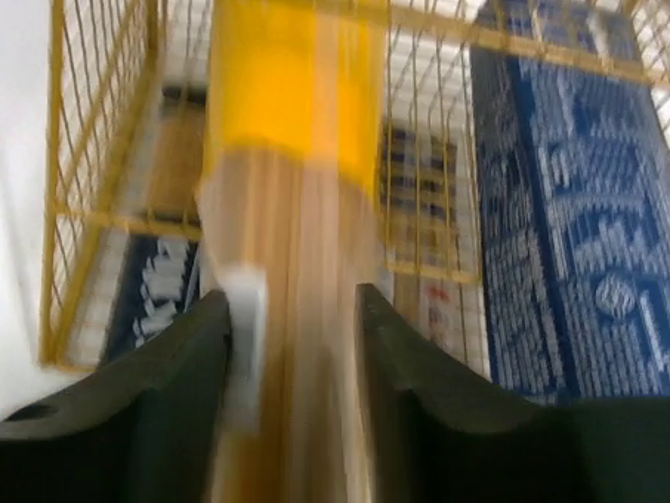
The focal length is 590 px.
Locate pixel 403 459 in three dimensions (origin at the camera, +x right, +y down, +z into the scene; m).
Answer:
(0.009, 0.028, 0.082)

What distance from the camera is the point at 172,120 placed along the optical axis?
29.1 centimetres

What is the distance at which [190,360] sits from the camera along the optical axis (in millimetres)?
103

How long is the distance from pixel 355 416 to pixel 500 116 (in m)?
0.156

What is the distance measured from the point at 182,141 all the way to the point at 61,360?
11.6 cm

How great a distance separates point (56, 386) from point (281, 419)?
159 mm

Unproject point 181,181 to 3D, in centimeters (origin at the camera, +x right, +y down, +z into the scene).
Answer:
(-7.3, -3.3, 27.3)

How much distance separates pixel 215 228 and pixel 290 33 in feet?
0.284

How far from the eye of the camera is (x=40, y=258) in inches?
10.61

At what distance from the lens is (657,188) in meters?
0.213

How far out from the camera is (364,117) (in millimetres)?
186

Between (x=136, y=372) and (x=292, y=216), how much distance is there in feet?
0.240

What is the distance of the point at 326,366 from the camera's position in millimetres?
136

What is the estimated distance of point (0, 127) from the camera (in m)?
0.296

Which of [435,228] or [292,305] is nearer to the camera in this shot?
[292,305]

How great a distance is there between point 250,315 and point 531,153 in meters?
0.136

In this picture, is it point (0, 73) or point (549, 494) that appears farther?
point (0, 73)

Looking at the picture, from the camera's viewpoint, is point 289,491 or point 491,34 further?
point 491,34

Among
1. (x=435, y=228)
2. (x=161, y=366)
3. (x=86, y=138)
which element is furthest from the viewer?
(x=435, y=228)

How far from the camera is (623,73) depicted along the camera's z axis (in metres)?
0.194

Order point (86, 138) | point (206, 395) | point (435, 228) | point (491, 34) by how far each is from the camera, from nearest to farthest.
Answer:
point (206, 395), point (491, 34), point (86, 138), point (435, 228)

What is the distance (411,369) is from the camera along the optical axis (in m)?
0.092

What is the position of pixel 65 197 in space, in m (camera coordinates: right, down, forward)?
(-0.102, -0.020, 0.216)
